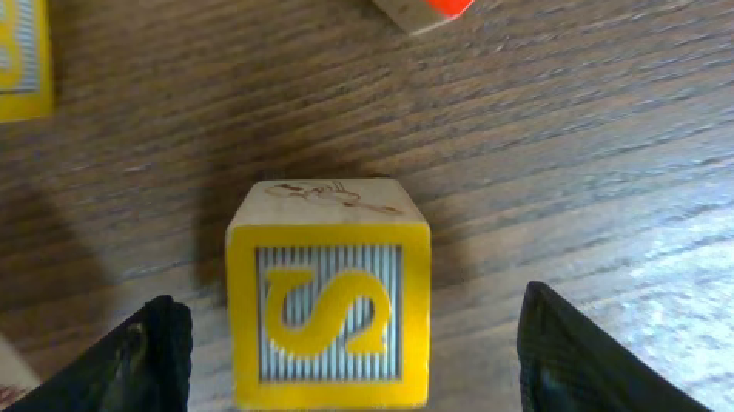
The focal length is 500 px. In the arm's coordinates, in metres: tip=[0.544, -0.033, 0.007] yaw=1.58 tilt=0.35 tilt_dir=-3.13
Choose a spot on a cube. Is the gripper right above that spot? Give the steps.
Cube: at (327, 236)
Going straight down, the gripper lands at: (331, 321)
Gap right in the picture ~ 0.000 m
Gap up in the picture ~ 0.022 m
Picture right, in the arm's axes = (cos(yaw), sin(yaw)) = (cos(1.58), sin(1.58)) = (-0.009, 1.000)
Picture up, in the arm's axes = (-sin(yaw), cos(yaw)) = (-1.000, -0.009)
Move = gap right * picture right + gap up * picture up = 0.000 * (-0.009, 1.000) + 0.022 * (-1.000, -0.009) = (-0.022, 0.000) m
Goal = tip + move = (0.544, -0.033) + (-0.022, 0.000) = (0.522, -0.033) m
Length of the move = sqrt((-0.022)**2 + 0.000**2) = 0.022 m
Lined up (within 0.02 m)? 0.022 >= 0.02, so no
